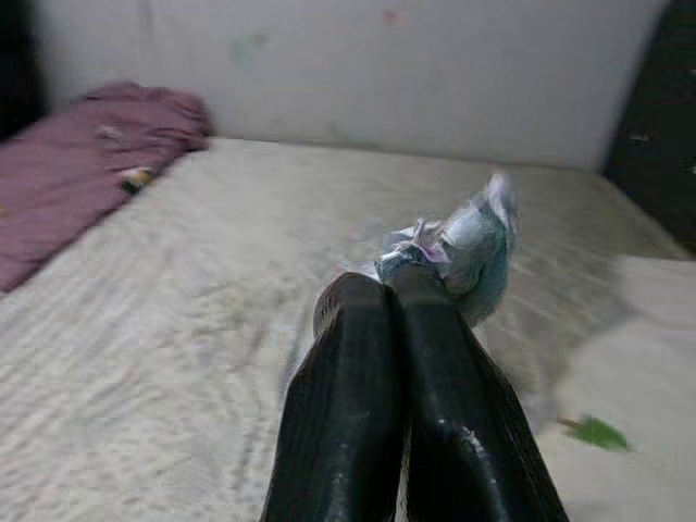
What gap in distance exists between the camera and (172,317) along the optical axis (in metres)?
0.69

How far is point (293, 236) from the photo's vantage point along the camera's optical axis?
0.92m

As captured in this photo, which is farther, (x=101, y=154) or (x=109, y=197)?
(x=101, y=154)

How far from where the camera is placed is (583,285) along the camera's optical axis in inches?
32.72

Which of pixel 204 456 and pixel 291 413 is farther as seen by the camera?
pixel 204 456

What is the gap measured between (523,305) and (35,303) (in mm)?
810

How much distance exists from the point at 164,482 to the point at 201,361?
0.18m

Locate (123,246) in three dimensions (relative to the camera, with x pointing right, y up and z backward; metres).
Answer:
(-0.436, 0.025, -0.860)

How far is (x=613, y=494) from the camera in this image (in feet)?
1.16

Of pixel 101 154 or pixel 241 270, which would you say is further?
pixel 101 154

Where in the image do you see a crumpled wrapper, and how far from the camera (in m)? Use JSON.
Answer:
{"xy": [463, 245], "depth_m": 0.102}

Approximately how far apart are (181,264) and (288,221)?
256 millimetres

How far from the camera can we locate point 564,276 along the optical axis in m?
0.85

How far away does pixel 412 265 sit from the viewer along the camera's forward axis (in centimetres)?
10.1

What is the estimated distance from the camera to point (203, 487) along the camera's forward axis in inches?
18.41

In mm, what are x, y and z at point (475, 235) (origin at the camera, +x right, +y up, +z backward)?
(30, 5, -102)

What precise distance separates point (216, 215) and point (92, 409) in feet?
1.70

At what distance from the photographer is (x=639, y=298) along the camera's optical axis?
0.58 metres
